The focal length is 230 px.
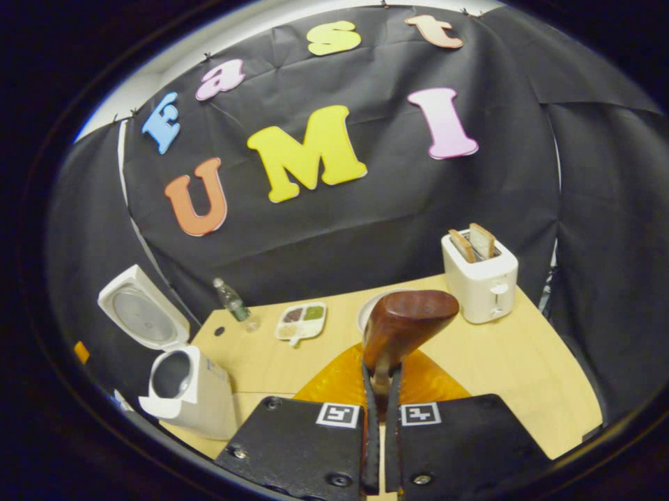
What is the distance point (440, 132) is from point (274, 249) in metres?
0.78

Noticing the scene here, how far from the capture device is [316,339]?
589 millimetres

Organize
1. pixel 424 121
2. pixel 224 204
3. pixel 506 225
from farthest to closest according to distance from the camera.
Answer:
pixel 224 204, pixel 506 225, pixel 424 121

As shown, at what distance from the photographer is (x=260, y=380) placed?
488mm

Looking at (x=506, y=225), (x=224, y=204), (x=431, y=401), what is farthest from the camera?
(x=224, y=204)

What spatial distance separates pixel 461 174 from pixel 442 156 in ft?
0.31

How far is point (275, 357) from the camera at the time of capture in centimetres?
56.2

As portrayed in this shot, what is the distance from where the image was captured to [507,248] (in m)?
0.69

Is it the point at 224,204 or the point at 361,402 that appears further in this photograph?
the point at 224,204

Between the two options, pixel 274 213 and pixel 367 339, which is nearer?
pixel 367 339

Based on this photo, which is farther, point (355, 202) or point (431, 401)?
point (355, 202)

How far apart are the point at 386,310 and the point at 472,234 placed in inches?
21.01

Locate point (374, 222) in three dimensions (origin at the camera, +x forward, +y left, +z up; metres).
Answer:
(0.756, -0.136, 0.111)

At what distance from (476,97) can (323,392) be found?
92.9cm

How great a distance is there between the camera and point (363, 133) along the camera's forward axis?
0.64 m

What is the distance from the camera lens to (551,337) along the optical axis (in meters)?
0.27

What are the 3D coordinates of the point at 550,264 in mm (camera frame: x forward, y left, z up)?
(654, -961, -66)

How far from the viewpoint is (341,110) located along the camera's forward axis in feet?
2.03

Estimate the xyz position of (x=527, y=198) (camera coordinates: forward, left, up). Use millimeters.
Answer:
(585, -713, 235)

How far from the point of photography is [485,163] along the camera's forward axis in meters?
0.58

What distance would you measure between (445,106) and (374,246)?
0.64m

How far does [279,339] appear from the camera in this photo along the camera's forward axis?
63.0cm

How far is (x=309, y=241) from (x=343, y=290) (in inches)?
10.35
